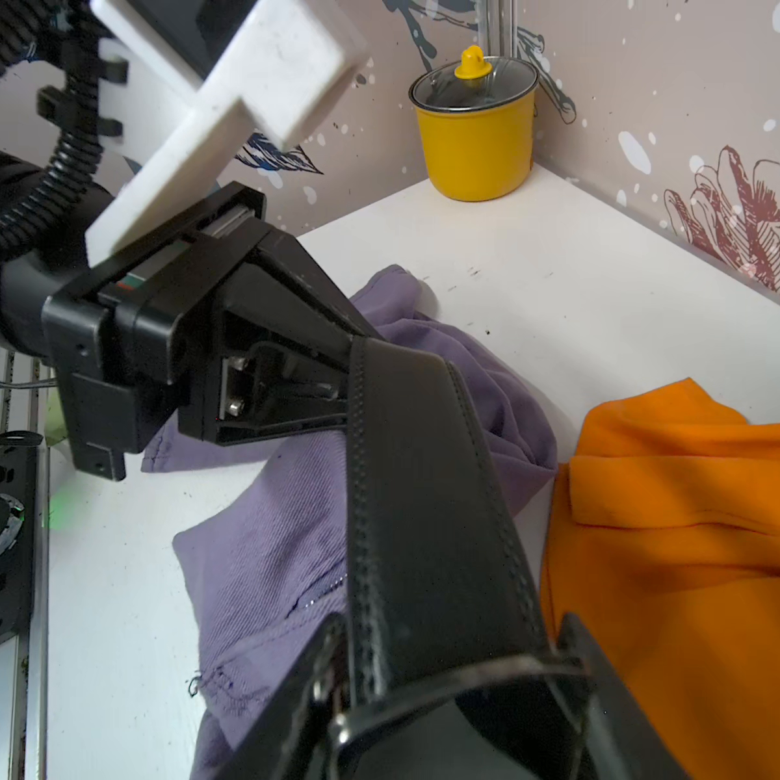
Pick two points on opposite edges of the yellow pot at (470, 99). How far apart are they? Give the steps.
Actual span ~ 14.9 cm
Edge pixels: (422, 137), (533, 110)
Apparent span = sqrt((533 - 422)**2 + (137 - 110)**2) = 114 px
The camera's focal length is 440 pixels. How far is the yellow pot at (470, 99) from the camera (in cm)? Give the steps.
Depth = focal length * actual span / apparent span = 440 * 14.9 / 114 = 57.5 cm
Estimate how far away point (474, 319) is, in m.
0.492
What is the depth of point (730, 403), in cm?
39.2
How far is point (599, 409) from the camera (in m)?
0.394
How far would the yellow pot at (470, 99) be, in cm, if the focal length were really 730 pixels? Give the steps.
Depth = focal length * actual span / apparent span = 730 * 14.9 / 114 = 95.4 cm
